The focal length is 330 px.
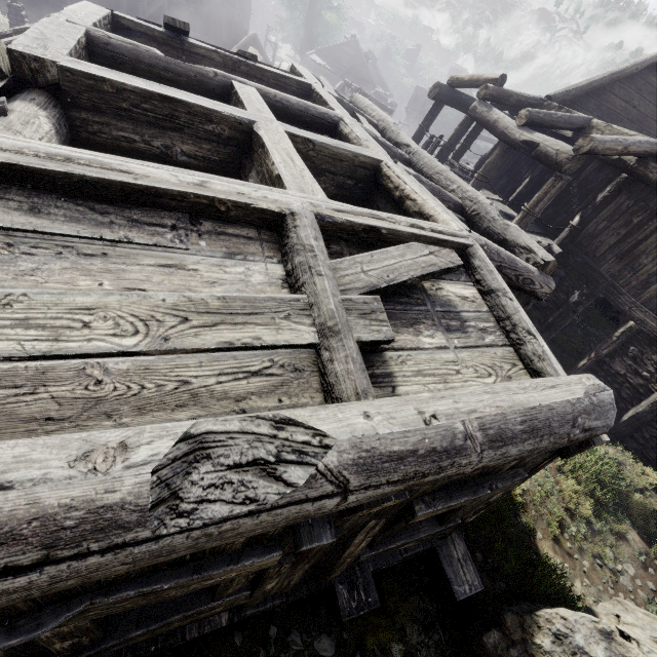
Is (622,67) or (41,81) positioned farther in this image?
(622,67)

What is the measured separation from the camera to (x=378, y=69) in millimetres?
49969

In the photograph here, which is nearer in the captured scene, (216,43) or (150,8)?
(150,8)

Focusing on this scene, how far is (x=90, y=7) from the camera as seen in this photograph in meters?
5.89

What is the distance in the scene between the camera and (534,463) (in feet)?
10.3

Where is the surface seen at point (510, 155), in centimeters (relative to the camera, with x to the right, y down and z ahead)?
(662, -629, 1194)

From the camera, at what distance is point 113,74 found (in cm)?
379

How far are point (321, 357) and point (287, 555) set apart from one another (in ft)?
5.14

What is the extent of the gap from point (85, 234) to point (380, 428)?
85.7 inches

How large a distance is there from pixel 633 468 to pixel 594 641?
588 cm

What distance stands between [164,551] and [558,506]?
761cm

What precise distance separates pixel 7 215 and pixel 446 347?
10.6ft

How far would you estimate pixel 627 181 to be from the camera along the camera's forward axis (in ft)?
28.5

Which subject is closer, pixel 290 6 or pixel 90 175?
pixel 90 175

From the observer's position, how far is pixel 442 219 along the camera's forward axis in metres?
4.22

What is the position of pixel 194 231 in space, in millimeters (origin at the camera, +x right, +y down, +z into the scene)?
(-1027, -743, 2518)

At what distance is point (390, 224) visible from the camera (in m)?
3.36

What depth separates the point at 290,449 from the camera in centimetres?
153

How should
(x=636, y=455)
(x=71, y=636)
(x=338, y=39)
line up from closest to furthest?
(x=71, y=636), (x=636, y=455), (x=338, y=39)

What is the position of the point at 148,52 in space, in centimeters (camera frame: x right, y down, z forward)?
(-278, -425, 506)

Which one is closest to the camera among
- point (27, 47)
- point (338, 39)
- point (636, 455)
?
point (27, 47)

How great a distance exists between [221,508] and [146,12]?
44.2 m

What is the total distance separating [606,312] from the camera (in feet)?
48.4
